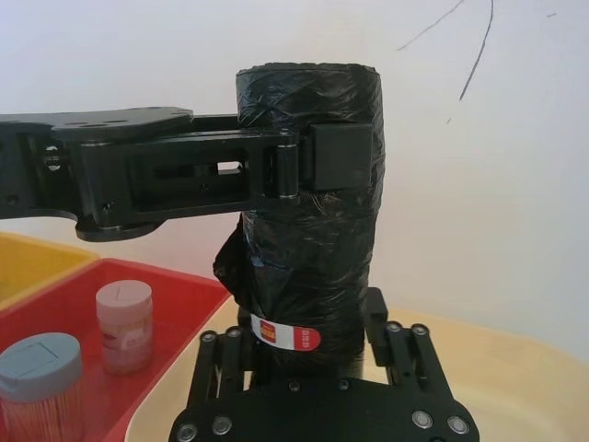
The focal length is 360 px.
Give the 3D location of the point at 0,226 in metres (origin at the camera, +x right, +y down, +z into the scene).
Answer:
(-0.469, 0.009, 0.568)

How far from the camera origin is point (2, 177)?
0.09 metres

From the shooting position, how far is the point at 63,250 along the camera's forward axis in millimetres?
452

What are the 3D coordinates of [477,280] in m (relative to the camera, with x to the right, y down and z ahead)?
(0.203, 0.067, 0.404)

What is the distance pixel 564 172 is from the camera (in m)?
0.34

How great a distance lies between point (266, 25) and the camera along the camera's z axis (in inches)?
14.64

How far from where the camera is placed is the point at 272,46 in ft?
1.24

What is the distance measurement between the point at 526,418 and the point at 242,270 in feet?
1.26

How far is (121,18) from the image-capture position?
16.44 inches

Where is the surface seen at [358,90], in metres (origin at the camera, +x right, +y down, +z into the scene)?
(0.018, -0.037, 0.104)

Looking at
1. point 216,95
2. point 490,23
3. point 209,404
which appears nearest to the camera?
point 209,404

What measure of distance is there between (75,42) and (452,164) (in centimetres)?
47.2

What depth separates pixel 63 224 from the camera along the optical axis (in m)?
0.54

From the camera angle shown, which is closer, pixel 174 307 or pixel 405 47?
pixel 405 47

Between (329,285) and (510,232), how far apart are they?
32.9 cm

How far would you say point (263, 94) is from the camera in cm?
10.4

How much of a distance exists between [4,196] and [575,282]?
1.524 ft

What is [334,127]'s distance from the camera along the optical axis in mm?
102

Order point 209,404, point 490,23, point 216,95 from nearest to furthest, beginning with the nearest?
1. point 209,404
2. point 490,23
3. point 216,95

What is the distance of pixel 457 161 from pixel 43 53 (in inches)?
20.57

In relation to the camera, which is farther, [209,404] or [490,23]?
[490,23]

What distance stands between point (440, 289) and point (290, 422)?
363 mm

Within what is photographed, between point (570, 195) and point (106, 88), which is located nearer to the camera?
point (570, 195)
